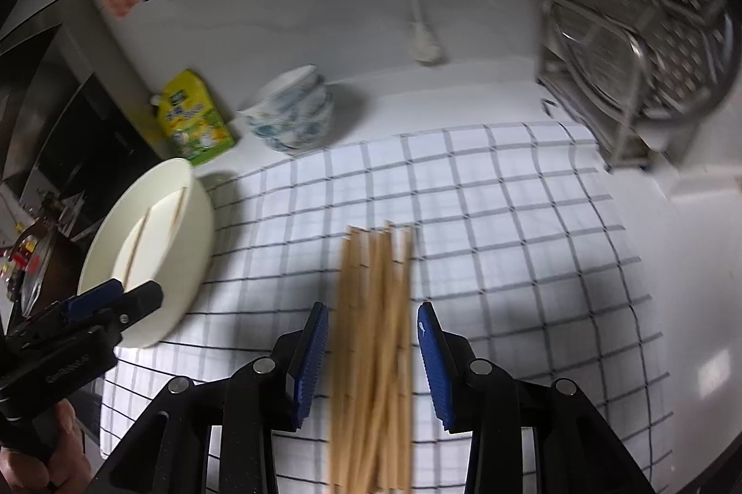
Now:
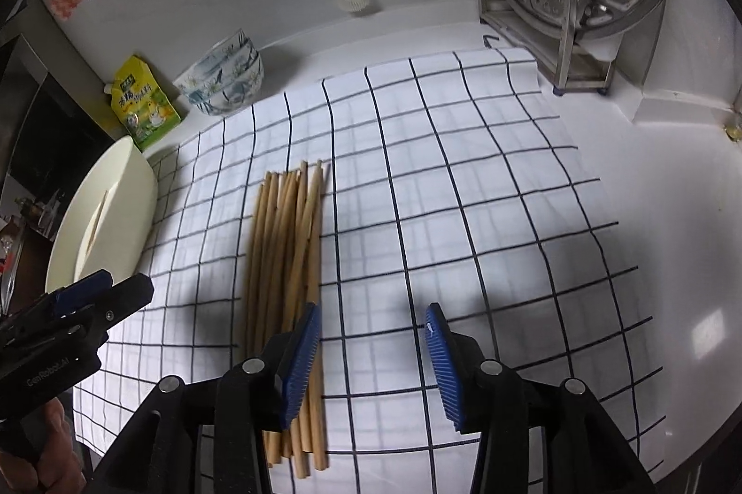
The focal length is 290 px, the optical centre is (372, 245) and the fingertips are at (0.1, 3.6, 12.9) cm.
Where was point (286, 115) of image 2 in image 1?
[364, 167]
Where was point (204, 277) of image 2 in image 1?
[283, 325]
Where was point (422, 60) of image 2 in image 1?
[498, 131]
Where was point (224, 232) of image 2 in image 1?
[303, 282]
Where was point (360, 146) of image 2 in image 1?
[442, 212]
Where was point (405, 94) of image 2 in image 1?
[481, 162]
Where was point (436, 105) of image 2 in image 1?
[510, 178]
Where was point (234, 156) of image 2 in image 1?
[306, 201]
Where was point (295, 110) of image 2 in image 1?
[374, 163]
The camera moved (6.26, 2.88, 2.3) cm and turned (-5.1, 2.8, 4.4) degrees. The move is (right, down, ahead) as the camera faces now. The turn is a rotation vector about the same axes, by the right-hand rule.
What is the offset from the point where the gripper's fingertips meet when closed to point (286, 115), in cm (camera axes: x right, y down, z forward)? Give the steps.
In image 1: (364, 167)
Lens distortion: too large to triangulate
Depth ≈ 28.8 cm
Right of the camera ≈ -9.5 cm
Down from the camera ≈ -14.5 cm
From the fingertips = (right, down, depth) − fingertips = (-9.5, -14.5, 28.8) − (0.1, 3.6, 12.9) = (-9.6, -18.1, 15.9) cm
If I closed now, would that point be between the fingertips? no
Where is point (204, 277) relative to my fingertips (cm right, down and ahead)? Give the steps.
In image 1: (283, 325)
Lens distortion: too large to triangulate
Depth ≈ 23.2 cm
Right of the camera ≈ -15.3 cm
Down from the camera ≈ 2.9 cm
From the fingertips = (right, down, depth) − fingertips = (-15.3, 2.9, 23.2) − (0.1, 3.6, 12.9) = (-15.4, -0.7, 10.3) cm
If I closed now, would that point be between the fingertips? no
